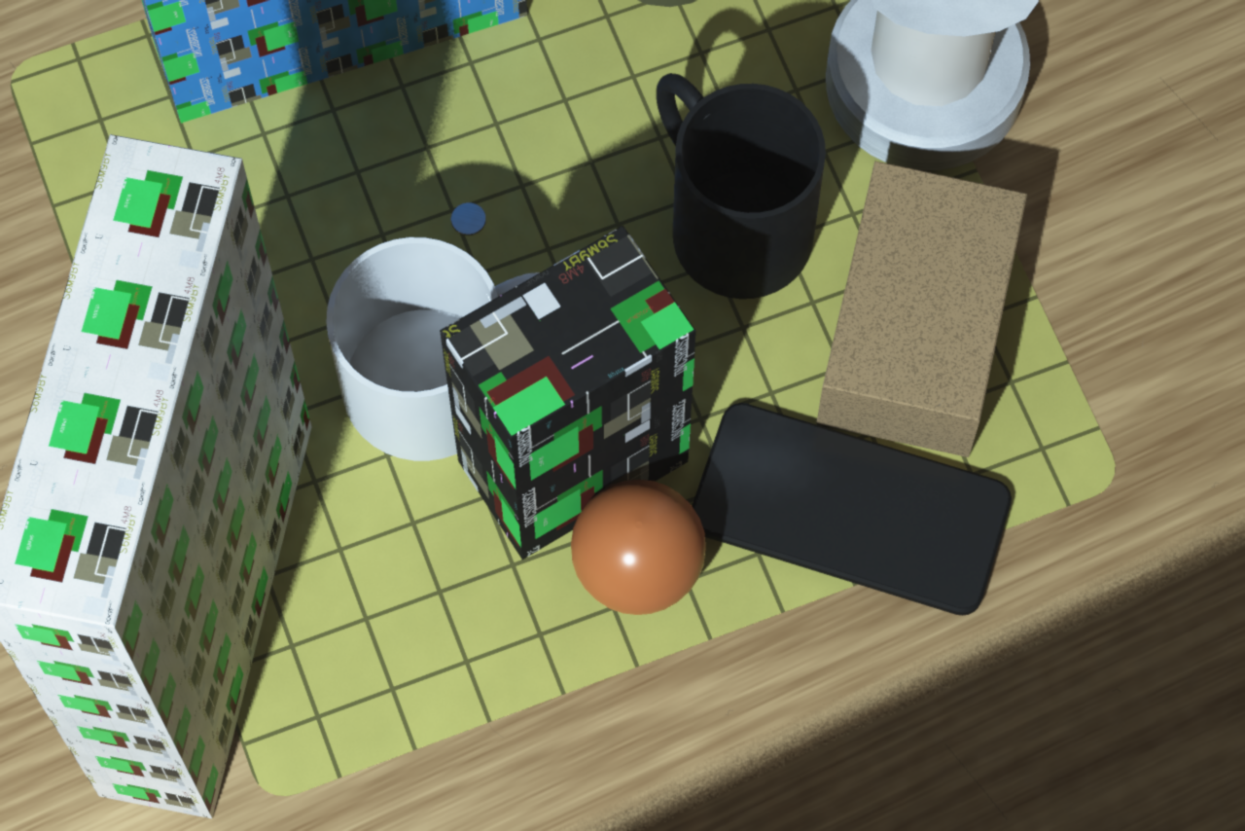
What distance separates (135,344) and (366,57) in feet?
1.402

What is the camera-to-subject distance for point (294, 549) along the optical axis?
1.555m

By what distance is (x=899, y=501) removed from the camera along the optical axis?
5.106ft

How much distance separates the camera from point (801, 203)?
152.0 centimetres

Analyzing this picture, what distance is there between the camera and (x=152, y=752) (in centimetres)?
139.9

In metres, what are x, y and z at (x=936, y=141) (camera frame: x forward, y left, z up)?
(1.602, -0.163, 0.142)

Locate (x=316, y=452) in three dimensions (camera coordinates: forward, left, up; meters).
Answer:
(1.574, 0.156, -0.019)

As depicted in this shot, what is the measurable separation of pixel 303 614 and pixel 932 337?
0.344 m

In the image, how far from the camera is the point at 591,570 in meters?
1.499

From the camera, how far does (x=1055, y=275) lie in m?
1.611

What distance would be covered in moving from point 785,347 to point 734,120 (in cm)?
12.1

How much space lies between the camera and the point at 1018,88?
1.612 meters

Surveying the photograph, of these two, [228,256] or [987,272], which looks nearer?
[228,256]

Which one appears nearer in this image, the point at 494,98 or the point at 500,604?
the point at 500,604

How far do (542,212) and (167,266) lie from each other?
38.6cm

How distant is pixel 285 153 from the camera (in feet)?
5.367

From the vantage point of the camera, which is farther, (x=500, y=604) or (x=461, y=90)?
(x=461, y=90)
